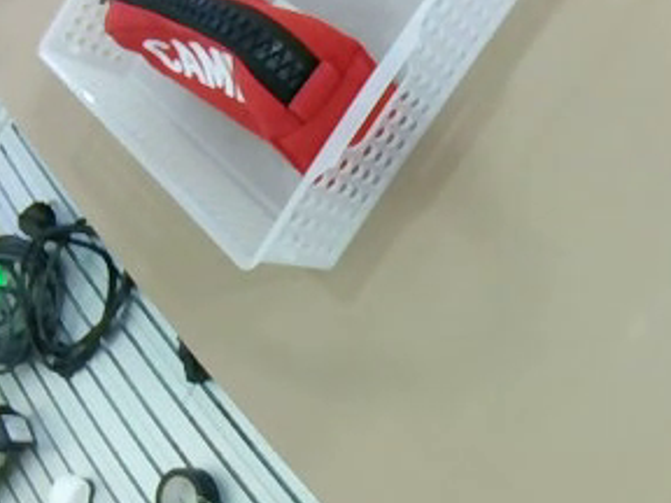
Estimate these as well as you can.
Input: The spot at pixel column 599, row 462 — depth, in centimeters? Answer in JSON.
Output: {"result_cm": 37.8}
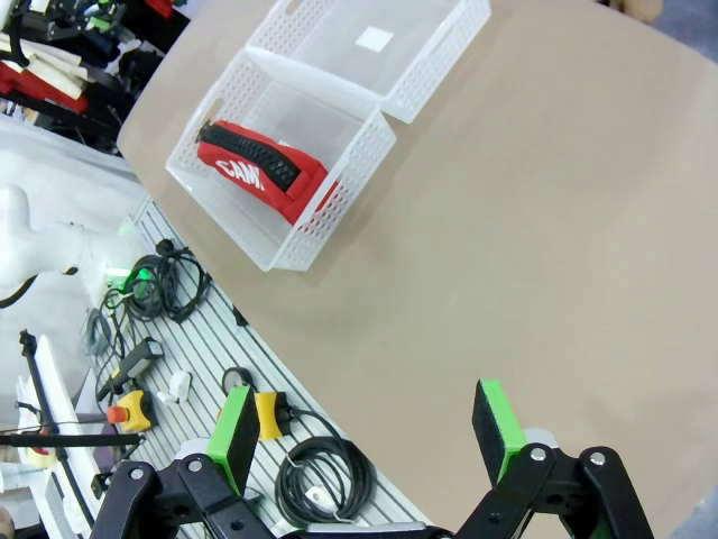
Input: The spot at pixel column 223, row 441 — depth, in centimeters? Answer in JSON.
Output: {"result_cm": 10.3}
